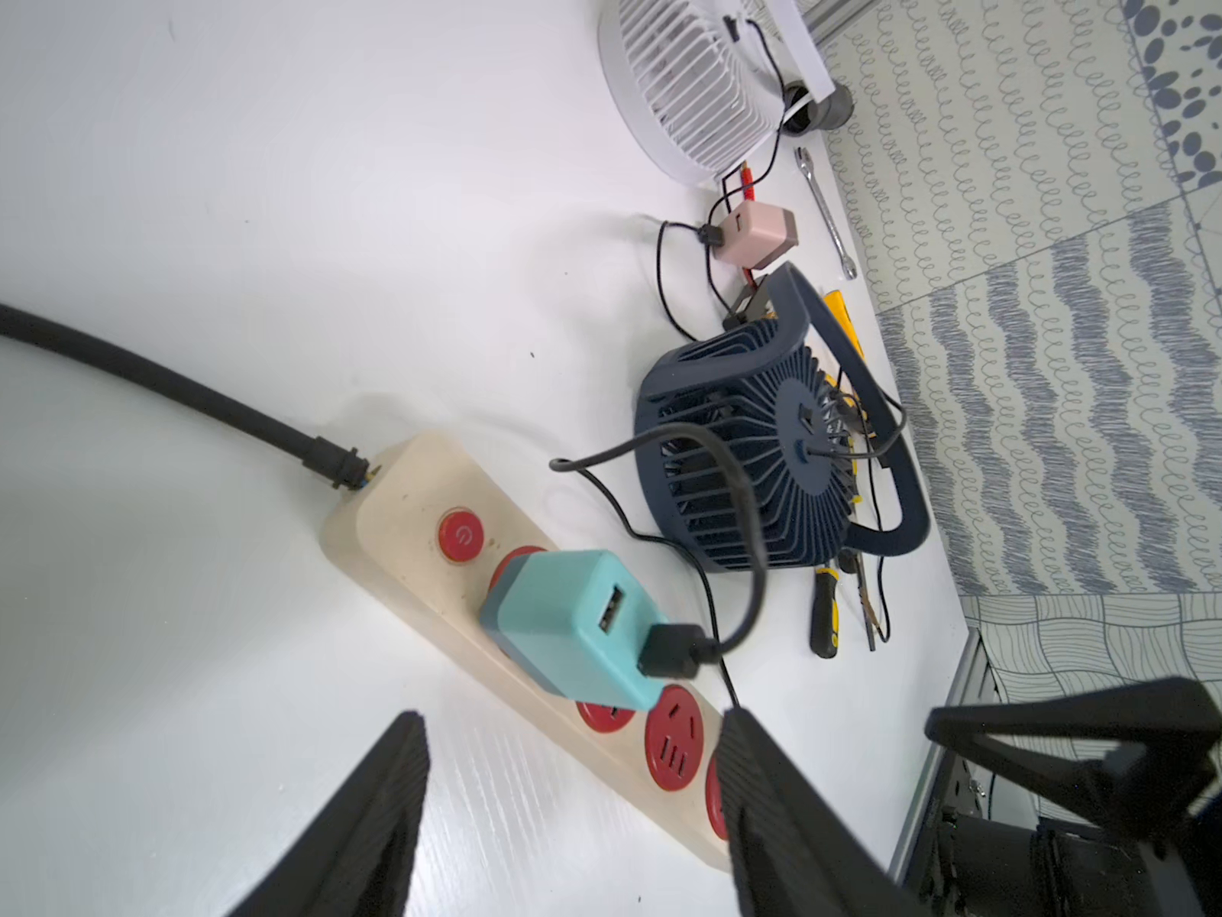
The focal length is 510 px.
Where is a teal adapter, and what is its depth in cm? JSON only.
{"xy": [570, 616], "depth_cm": 13.3}
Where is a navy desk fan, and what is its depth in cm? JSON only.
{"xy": [759, 367], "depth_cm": 21.7}
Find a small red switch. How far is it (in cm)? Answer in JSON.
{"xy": [458, 533], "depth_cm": 16.6}
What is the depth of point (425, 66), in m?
0.239
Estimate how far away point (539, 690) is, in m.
0.176
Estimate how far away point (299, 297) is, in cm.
17.8
